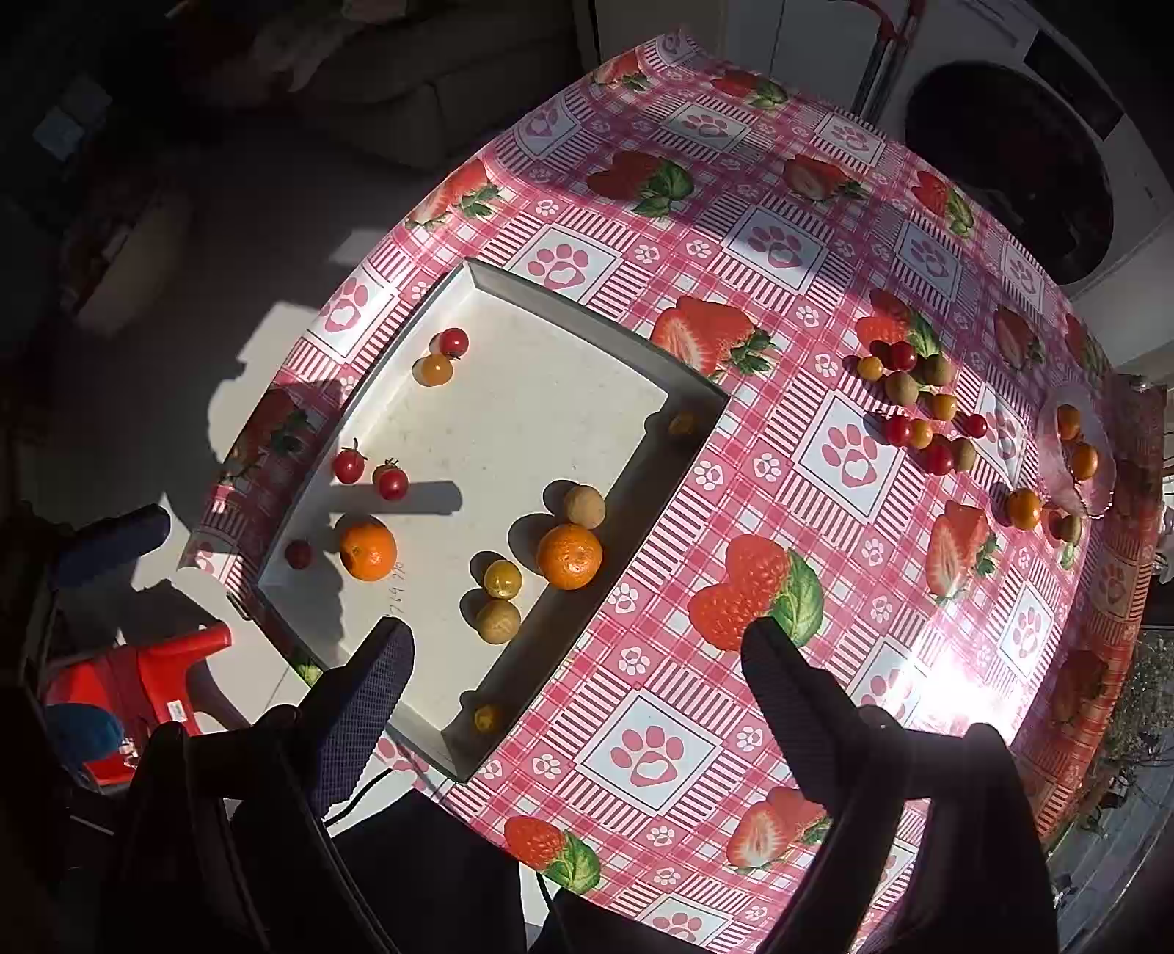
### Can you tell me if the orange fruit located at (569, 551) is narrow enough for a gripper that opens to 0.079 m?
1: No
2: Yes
2

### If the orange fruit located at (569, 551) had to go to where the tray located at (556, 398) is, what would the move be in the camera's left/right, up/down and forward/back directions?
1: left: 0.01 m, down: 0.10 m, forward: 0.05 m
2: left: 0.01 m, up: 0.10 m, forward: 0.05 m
2

